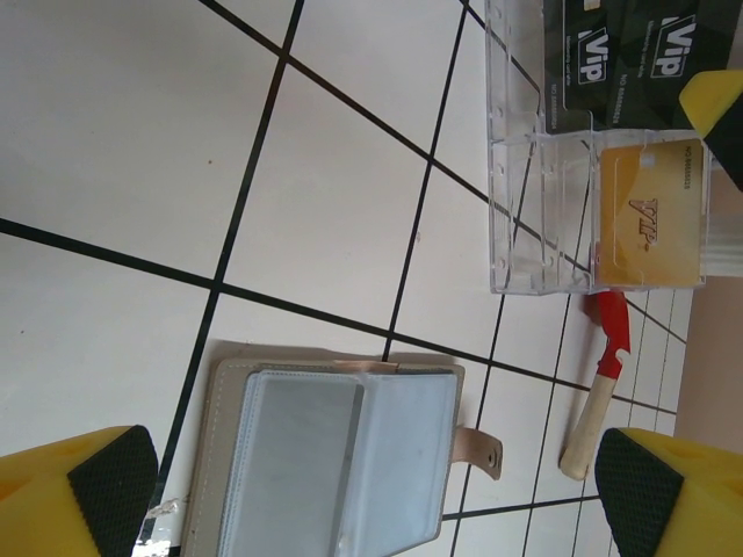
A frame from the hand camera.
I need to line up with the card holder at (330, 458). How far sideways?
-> Left by 0.019 metres
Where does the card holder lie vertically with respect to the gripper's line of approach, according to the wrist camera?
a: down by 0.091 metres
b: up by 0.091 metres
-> a
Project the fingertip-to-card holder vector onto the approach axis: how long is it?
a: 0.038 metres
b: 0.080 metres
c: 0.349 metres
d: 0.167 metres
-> b
